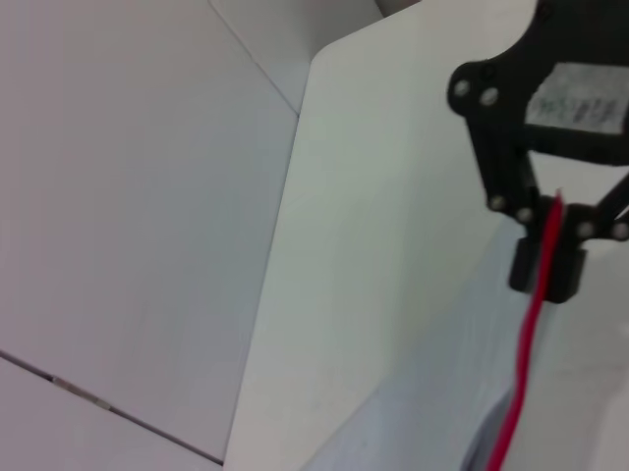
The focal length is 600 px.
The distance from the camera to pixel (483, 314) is 0.411 m.
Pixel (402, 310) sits 0.452 m from the camera.
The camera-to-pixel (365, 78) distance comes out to 0.658 m.
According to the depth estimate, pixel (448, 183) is 0.498 m from the camera.
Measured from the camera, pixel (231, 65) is 0.595 m away.
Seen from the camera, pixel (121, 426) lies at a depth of 0.396 m.
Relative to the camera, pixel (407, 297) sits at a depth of 0.456 m.
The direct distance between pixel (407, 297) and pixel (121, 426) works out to 0.221 m.
